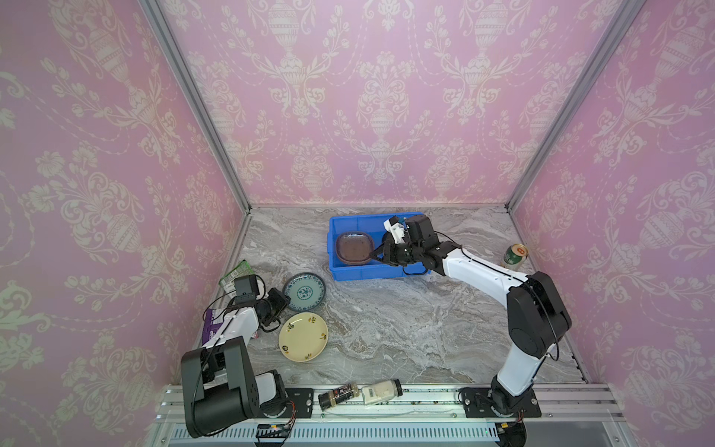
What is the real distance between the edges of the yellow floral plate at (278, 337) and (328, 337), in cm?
15.4
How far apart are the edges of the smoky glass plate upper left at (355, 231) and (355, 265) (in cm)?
14.8
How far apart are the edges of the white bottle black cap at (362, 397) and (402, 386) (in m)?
0.108
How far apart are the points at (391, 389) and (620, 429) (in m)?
0.607
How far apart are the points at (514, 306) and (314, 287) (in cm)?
66.7
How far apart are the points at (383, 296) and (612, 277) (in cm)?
66.2
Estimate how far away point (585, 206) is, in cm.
86.4
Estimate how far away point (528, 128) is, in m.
0.981
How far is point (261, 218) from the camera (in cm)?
120.4
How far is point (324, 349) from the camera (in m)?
0.837
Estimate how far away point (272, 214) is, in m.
1.213
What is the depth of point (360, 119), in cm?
96.1
